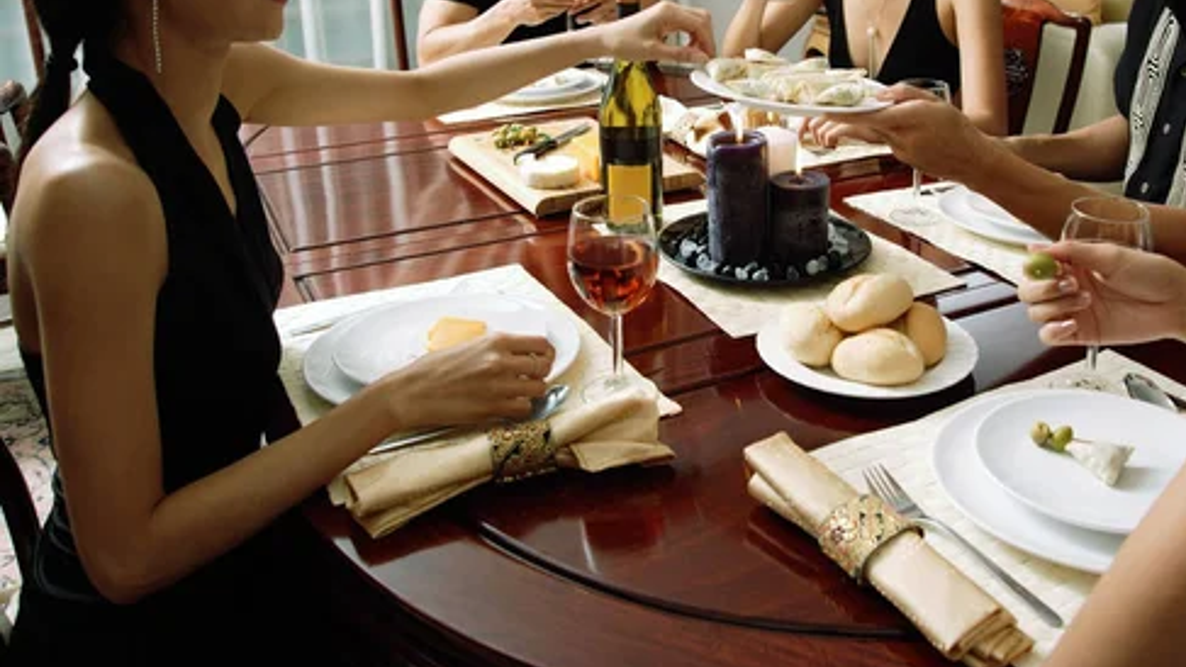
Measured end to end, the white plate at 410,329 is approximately 0.27 meters.
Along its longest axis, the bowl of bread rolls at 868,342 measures 0.21 meters.
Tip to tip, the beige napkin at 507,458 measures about 0.28 meters.
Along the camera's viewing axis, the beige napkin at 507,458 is 1.28 meters out.
